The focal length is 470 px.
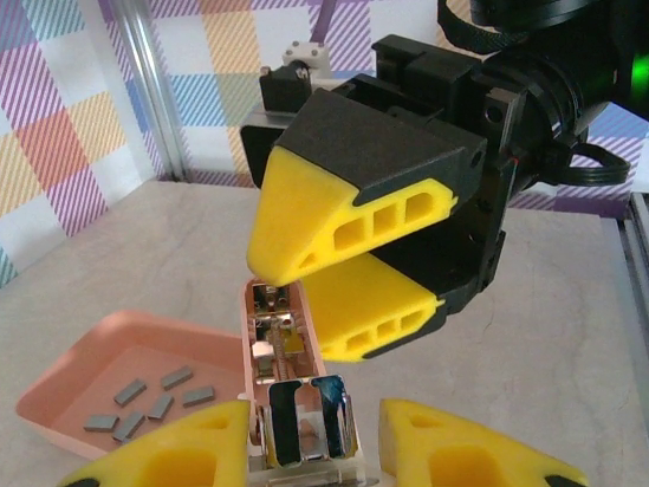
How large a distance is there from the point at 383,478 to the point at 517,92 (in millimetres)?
130

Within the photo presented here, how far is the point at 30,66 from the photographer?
1.976 feet

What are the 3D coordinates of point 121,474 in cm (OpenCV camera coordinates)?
(-2.8, 3.2, 6.3)

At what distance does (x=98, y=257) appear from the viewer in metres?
0.62

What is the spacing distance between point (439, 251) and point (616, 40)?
11.5 cm

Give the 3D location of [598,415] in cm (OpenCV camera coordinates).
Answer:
(21.3, 13.3, 35.8)

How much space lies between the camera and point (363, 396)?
0.39 metres

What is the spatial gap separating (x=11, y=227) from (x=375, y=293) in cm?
59.9

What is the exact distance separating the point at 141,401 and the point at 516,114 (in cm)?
38.5

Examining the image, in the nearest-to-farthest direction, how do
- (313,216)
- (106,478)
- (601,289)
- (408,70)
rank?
(106,478) < (313,216) < (408,70) < (601,289)

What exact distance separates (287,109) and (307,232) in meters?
0.10

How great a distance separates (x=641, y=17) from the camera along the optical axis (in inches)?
7.41

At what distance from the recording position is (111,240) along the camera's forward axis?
2.165 ft

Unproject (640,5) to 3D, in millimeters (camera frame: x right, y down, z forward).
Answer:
(125, -94, 186)

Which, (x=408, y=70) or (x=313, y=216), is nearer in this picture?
(x=313, y=216)

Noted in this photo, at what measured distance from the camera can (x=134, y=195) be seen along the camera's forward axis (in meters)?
0.78

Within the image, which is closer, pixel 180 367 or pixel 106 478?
pixel 106 478

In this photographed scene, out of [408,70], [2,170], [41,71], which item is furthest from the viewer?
[41,71]

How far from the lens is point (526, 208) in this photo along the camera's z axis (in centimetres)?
68.5

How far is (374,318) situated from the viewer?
0.17 m

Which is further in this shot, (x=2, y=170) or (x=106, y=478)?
(x=2, y=170)

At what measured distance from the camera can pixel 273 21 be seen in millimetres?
679

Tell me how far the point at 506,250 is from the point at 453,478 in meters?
0.52
